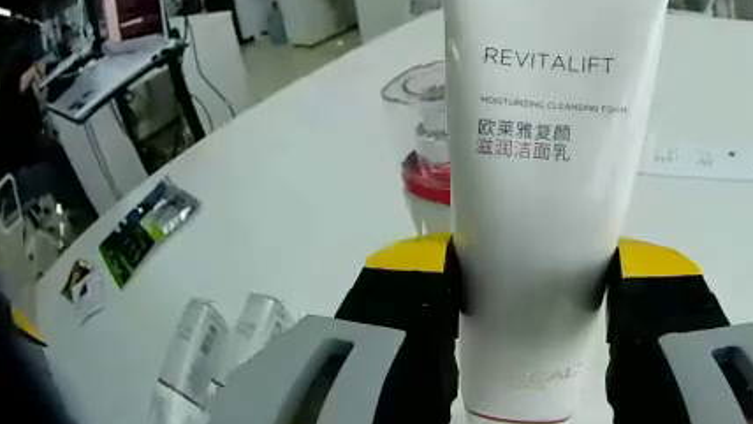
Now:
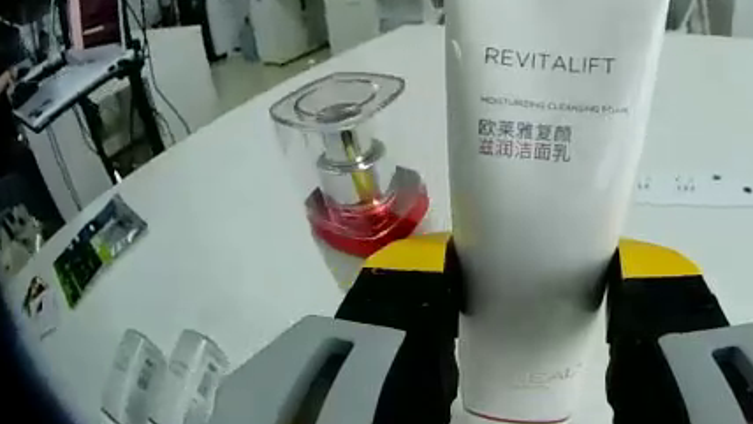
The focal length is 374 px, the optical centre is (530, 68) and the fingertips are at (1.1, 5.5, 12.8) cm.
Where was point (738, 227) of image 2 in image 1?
[750, 200]
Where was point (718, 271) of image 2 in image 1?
[728, 253]
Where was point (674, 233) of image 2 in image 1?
[692, 208]
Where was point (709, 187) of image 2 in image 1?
[725, 163]
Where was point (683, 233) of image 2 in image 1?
[700, 208]
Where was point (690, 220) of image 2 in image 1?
[708, 194]
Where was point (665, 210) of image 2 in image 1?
[686, 182]
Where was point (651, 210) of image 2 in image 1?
[674, 182]
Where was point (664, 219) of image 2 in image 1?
[684, 191]
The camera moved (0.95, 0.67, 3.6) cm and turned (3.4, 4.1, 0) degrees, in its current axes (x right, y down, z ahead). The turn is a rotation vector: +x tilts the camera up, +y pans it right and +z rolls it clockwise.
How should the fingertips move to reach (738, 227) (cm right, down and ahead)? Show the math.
In image 1: (750, 200)
Lens distortion: too large to triangulate
Estimated depth ~ 24.5 cm
Right of the camera ~ 16.5 cm
Down from the camera ~ 12.7 cm
Offset = (right, down, depth) - fingertips = (16.5, 12.7, 24.5) - (1.1, 5.5, 12.8) = (15.4, 7.2, 11.7) cm
Would closing now pinch that exact spot? no
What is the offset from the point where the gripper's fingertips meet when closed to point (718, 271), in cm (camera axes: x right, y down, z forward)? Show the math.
In image 1: (728, 253)
Lens distortion: too large to triangulate
Estimated depth ~ 20.7 cm
Right of the camera ~ 13.0 cm
Down from the camera ~ 14.1 cm
Offset = (right, down, depth) - fingertips = (13.0, 14.1, 20.7) - (1.1, 5.5, 12.8) = (11.9, 8.6, 7.9) cm
Would closing now pinch that exact spot? no
